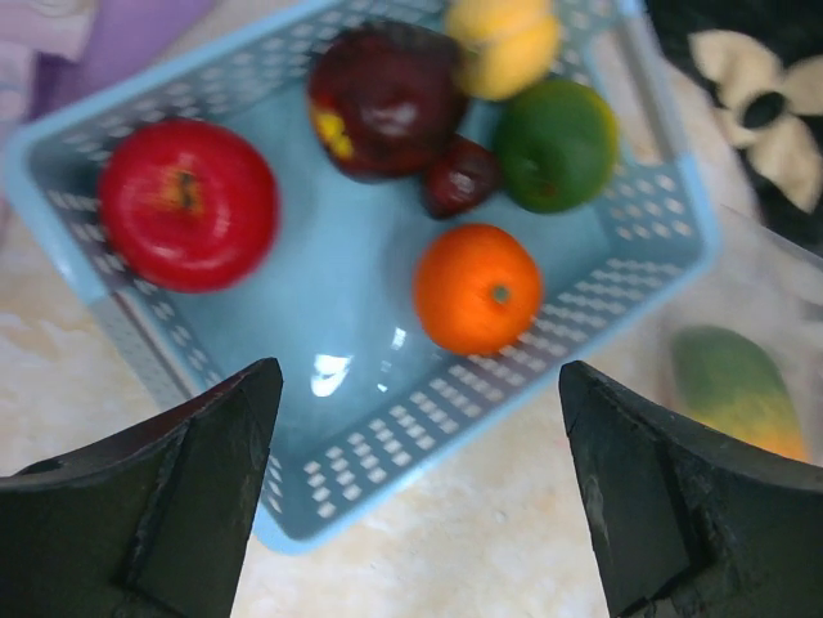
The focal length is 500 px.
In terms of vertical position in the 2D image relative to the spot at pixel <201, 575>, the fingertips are further up.
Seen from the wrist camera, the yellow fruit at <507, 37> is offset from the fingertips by 45 millimeters right.
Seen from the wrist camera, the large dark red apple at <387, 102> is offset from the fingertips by 17 millimeters left.
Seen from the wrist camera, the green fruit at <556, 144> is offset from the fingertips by 73 millimeters right.
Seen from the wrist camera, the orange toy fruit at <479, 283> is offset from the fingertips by 31 millimeters right.
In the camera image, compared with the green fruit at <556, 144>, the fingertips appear lower.
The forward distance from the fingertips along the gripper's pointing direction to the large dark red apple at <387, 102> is 143 millimeters.
